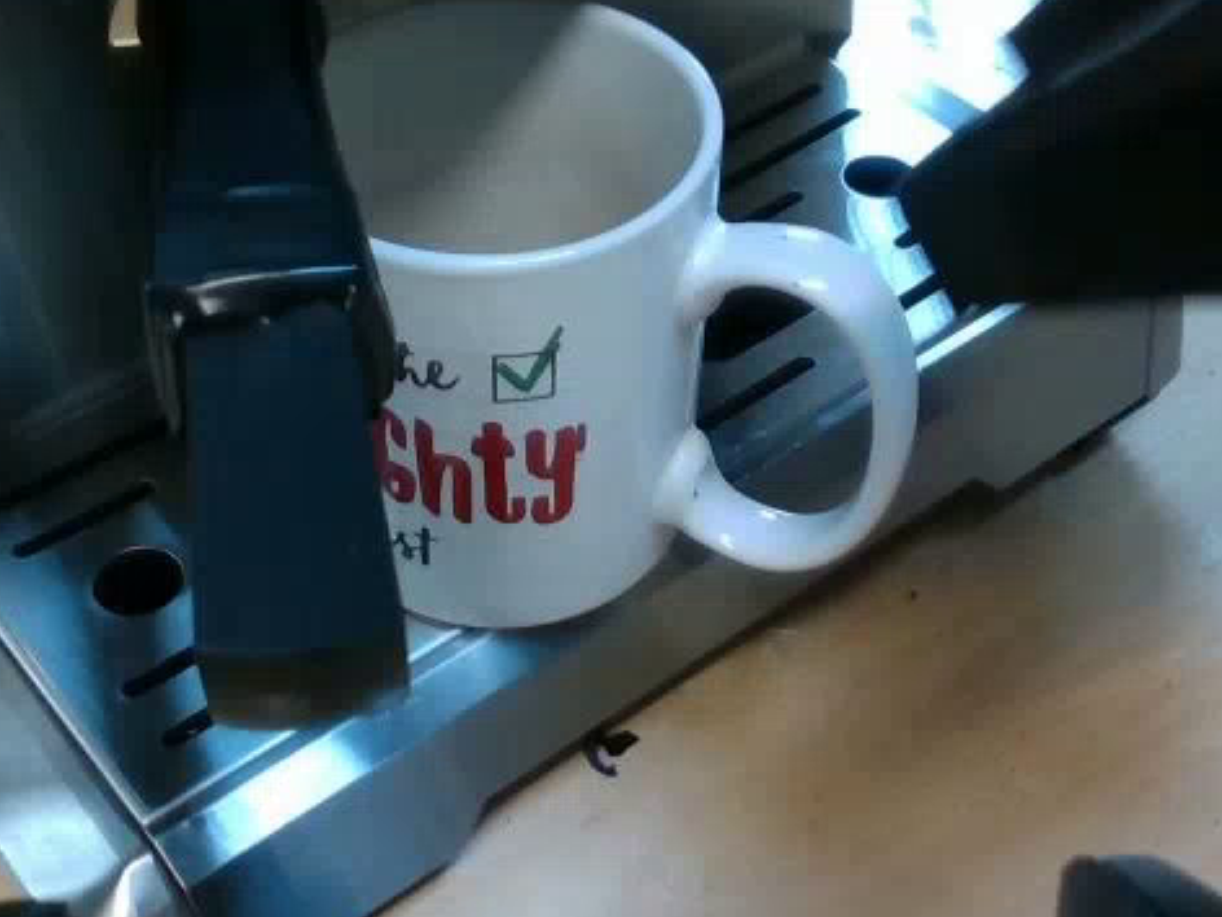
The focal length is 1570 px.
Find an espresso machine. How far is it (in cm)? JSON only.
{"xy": [45, 322], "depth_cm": 34.5}
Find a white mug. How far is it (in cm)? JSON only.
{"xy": [529, 141], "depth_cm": 30.6}
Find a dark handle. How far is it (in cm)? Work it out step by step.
Location: (265, 296)
Endpoints: (157, 364), (388, 333)
Apparent span = sqrt((388 - 157)^2 + (364 - 333)^2) = 233 px
True span: about 2.6 cm
Depth = focal length * true span / apparent span = 1570 * 2.6 / 233 = 17.5 cm
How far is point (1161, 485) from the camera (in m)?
0.421
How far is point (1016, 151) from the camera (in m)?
0.193
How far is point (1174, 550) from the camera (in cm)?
40.7
